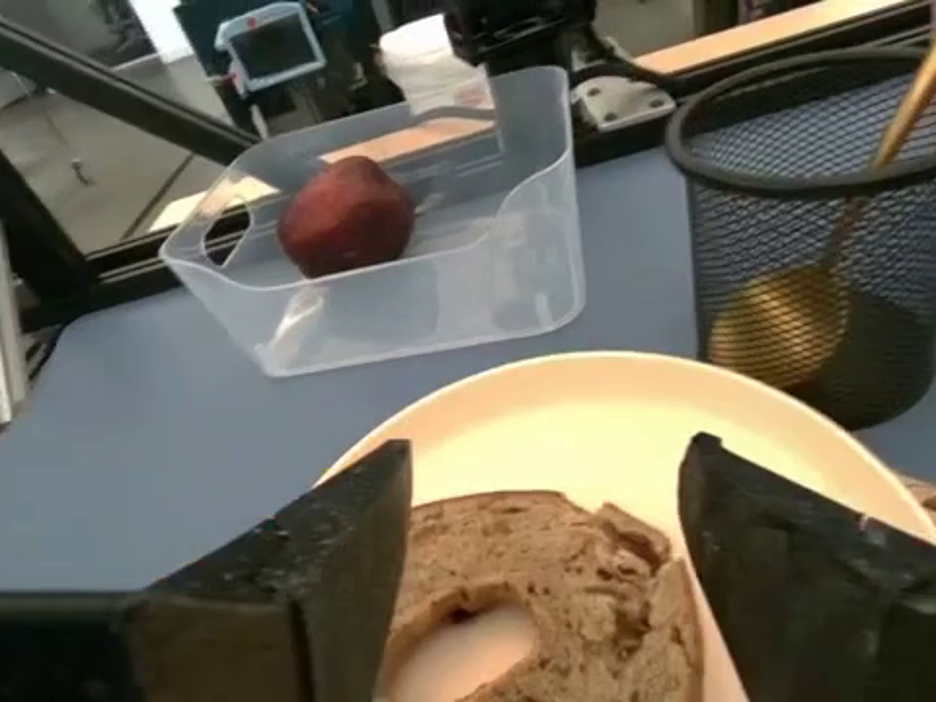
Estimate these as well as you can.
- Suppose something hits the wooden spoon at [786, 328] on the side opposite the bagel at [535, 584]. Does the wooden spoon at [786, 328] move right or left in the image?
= left
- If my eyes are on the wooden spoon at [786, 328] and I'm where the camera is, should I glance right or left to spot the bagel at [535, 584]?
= left
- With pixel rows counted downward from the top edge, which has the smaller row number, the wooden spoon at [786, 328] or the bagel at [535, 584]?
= the wooden spoon
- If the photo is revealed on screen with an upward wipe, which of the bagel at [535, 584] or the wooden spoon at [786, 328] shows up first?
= the bagel
